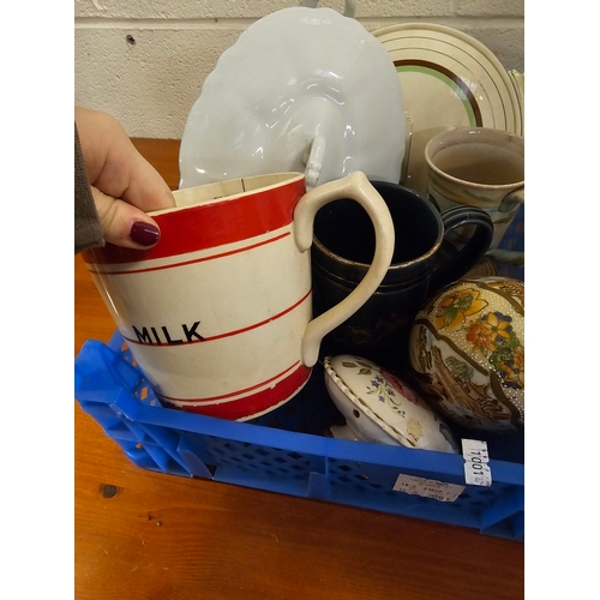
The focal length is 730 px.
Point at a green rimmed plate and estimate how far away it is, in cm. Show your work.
Position in the image: (448, 87)
Edges: (414, 23), (467, 125)
Size in pixels = sqrt((467 - 414)^2 + (125 - 23)^2) = 115 px
Real size: about 10.1 cm
Depth = focal length * real size / size in pixels = 730 * 10.1 / 115 = 64.1 cm
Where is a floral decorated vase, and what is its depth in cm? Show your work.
Position in the image: (473, 353)
Edges: (468, 279), (479, 429)
Size in pixels = sqrt((479 - 468)^2 + (429 - 279)^2) = 150 px
Real size: about 10.0 cm
Depth = focal length * real size / size in pixels = 730 * 10.0 / 150 = 48.7 cm
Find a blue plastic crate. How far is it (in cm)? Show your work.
Position in the image: (292, 451)
Edges: (76, 397), (522, 505)
Size in pixels = sqrt((522 - 76)^2 + (505 - 397)^2) = 459 px
Real size: about 31.1 cm
Depth = focal length * real size / size in pixels = 730 * 31.1 / 459 = 49.5 cm
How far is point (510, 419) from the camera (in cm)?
48.2
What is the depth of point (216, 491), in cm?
53.0
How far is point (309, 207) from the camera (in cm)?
43.9
